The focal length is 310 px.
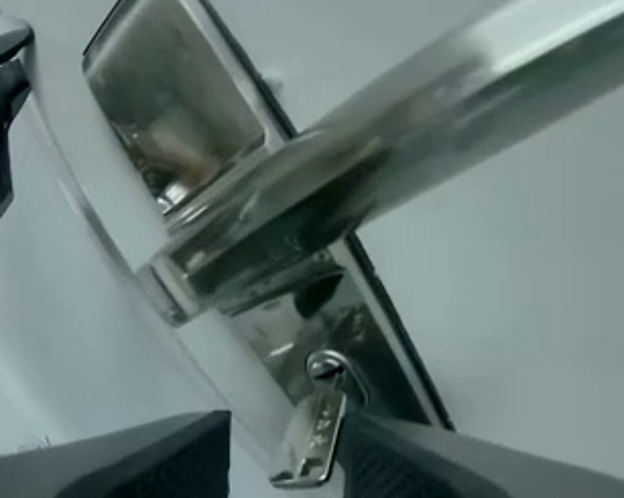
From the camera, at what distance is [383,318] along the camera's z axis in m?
0.132

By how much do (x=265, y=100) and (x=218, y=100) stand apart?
21mm

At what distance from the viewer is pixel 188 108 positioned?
0.406ft

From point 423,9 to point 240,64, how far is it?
71 mm

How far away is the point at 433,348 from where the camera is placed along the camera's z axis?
0.131 meters

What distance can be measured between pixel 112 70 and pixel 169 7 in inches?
1.71

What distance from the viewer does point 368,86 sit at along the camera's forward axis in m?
0.102

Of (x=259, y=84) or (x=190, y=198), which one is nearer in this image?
(x=259, y=84)

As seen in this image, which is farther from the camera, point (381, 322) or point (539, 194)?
point (381, 322)

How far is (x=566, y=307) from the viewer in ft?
0.349

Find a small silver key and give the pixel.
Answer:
[312,419]

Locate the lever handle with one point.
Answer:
(425, 141)

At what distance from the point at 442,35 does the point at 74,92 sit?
0.186m

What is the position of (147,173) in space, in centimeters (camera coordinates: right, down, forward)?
(-8.2, -3.9, 14.1)

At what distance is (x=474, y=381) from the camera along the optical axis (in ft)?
0.427

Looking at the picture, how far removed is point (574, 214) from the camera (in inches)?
3.77

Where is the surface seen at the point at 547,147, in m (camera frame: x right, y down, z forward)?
(0.082, -0.036, 0.092)

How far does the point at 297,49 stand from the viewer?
105 mm
